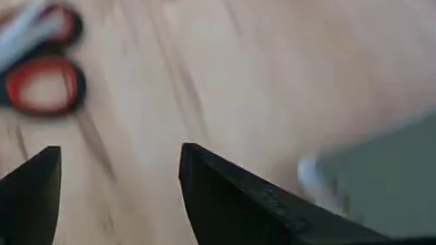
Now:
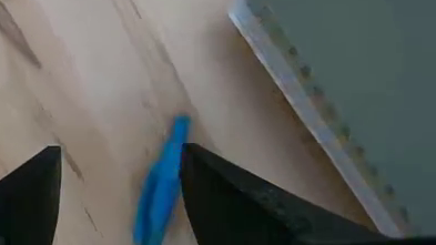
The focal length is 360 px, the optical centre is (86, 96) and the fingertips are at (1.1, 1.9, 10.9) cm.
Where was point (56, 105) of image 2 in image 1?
[123, 217]
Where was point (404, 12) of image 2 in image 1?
out of view
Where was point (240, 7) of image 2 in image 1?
[311, 170]
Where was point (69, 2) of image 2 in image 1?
[148, 124]
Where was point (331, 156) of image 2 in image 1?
out of view
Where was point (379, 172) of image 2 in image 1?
out of view
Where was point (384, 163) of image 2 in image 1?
out of view
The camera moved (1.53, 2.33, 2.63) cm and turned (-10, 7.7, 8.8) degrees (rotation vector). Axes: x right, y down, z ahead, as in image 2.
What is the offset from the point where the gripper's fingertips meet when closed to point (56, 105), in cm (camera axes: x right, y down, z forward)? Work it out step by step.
Match in image 1: (123, 217)
Lens distortion: small
Without the rotation = (123, 217) rotated by (10, -7.7, -8.8) degrees = (87, 147)
Parallax in y = 147 − 105 = 42 px
Pixels from centre = 147 − 96 = 51 px
Depth = (focal length × move down − pixels from centre × move ahead) ÷ parallax = (360 × 2.33 − 51 × 2.63) ÷ 42 = (838.8 − 134.13) ÷ 42 = 704.67 ÷ 42 = 16.8 cm
Right of the camera = (x − centre x) × depth ÷ focal length = (56 − 86) × 16.8 ÷ 360 = -1.4 cm
Down from the camera = (y − centre y) × depth ÷ focal length = (105 − 96) × 16.8 ÷ 360 = 0.4 cm
From the fingertips = (right, down, depth) − fingertips = (-1.4, 0.4, 16.8) − (1.1, 1.9, 10.9) = (-2.5, -1.5, 5.9) cm
Between the fingers? no
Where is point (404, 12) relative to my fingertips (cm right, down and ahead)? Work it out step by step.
Match in image 1: out of view, so can't triangulate
Depth ≈ 13.1 cm
Right of the camera = (x − centre x) × depth ÷ focal length = (404 − 86) × 13.1 ÷ 360 = 11.6 cm
Down from the camera = (y − centre y) × depth ÷ focal length = (12 − 96) × 13.1 ÷ 360 = -3.1 cm
From the fingertips = (right, down, depth) − fingertips = (11.6, -3.1, 13.1) − (1.1, 1.9, 10.9) = (10.5, -5.0, 2.2) cm
Between the fingers? no
